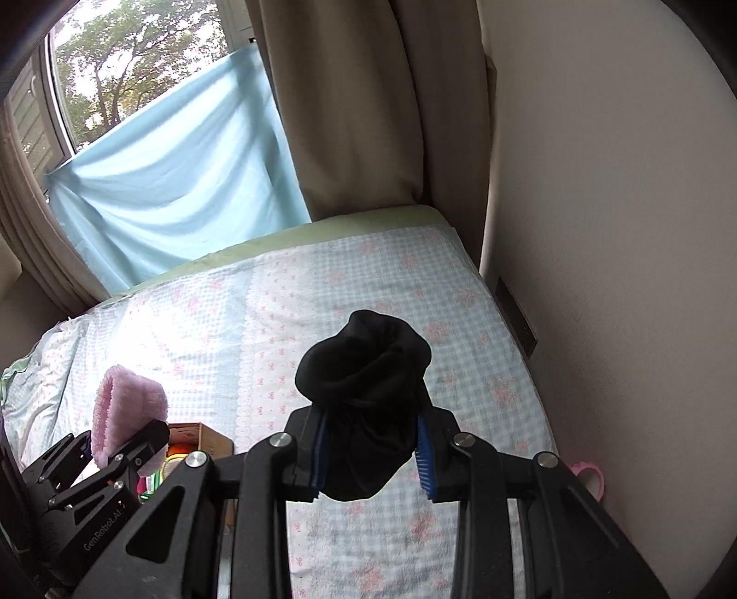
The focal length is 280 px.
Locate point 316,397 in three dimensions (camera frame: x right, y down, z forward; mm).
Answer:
(-19, 30, 98)

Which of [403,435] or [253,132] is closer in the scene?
[403,435]

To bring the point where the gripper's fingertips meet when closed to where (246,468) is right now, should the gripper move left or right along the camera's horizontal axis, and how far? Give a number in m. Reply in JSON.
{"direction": "left", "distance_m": 0.035}

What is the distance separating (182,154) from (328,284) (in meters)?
0.79

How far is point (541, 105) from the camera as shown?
36.3 cm

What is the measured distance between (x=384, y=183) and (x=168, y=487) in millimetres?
827

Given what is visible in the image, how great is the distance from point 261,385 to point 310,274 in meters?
0.30

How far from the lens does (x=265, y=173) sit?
0.89 m

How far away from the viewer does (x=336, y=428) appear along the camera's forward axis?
9.8 centimetres

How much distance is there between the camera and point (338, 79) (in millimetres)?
501

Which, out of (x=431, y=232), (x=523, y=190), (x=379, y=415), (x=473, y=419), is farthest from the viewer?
(x=431, y=232)

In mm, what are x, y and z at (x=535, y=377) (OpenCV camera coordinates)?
(464, 173, 679)

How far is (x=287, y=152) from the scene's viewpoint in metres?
0.85

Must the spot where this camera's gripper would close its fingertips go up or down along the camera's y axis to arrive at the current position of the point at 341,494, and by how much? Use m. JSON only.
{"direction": "down", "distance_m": 0.040}

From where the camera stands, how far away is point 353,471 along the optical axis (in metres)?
0.10

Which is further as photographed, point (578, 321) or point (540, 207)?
point (540, 207)

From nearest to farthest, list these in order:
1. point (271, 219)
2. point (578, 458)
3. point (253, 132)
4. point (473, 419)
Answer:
point (473, 419), point (578, 458), point (253, 132), point (271, 219)

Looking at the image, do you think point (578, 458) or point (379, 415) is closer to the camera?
point (379, 415)

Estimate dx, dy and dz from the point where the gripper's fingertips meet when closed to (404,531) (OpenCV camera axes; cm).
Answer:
(4.9, 27.6, 19.0)

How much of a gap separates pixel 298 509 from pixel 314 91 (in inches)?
34.96

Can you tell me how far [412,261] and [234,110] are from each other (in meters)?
0.78

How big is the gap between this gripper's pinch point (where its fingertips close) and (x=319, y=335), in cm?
45.1

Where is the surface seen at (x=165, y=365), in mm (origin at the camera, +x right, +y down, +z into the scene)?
(-528, 129, 585)

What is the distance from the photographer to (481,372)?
45.6 cm

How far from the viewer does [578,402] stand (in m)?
0.47

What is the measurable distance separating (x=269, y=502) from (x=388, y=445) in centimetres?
5.1

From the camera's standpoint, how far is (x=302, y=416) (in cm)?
9.7
